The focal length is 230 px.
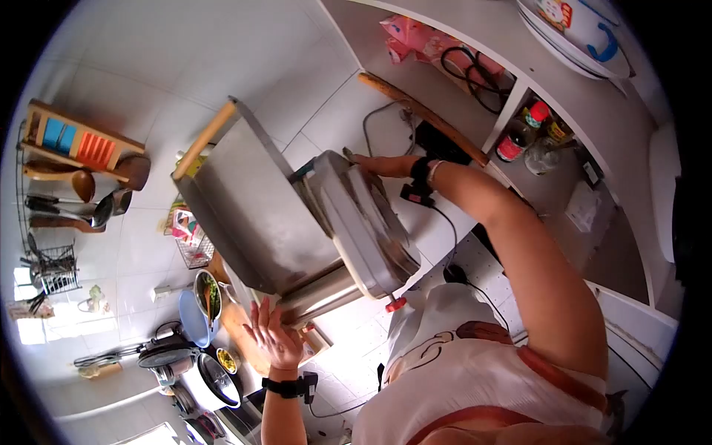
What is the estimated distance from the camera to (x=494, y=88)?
17.17 inches

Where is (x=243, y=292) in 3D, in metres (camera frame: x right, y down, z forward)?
(-0.178, 0.114, 0.369)

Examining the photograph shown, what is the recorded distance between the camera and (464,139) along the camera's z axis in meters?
0.498

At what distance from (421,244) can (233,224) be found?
17.53 inches

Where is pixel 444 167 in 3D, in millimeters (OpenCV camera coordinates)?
(170, -103, 346)

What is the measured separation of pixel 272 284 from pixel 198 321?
905 millimetres

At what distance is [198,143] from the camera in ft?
0.934

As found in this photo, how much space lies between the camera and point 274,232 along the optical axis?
1.203 feet

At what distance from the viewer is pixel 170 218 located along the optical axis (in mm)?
548

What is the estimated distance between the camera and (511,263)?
0.746 ft

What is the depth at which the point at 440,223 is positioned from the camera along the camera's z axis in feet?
1.846

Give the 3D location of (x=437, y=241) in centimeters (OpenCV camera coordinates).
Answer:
(24.6, 3.5, 56.0)

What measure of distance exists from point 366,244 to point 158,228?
0.676 meters

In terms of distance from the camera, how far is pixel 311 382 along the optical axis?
372 millimetres

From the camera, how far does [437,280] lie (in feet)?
3.796

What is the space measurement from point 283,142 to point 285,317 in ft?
1.841

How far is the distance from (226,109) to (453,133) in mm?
524
